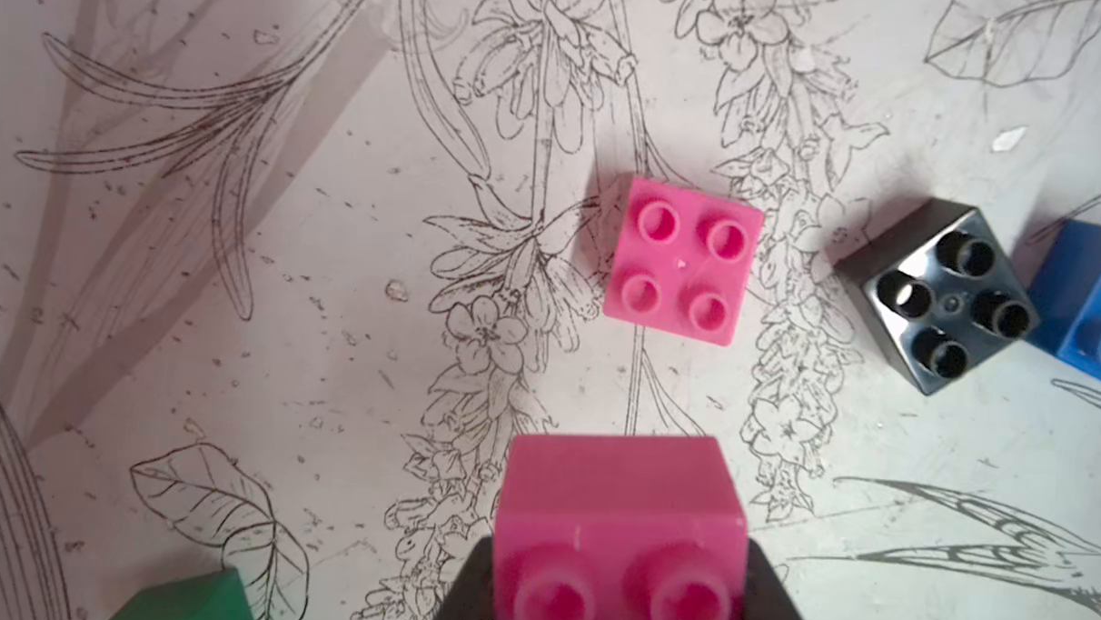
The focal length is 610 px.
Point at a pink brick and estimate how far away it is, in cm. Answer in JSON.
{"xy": [620, 517], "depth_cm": 7.8}
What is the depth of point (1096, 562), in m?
0.173
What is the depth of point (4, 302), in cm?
16.9
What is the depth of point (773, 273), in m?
0.163
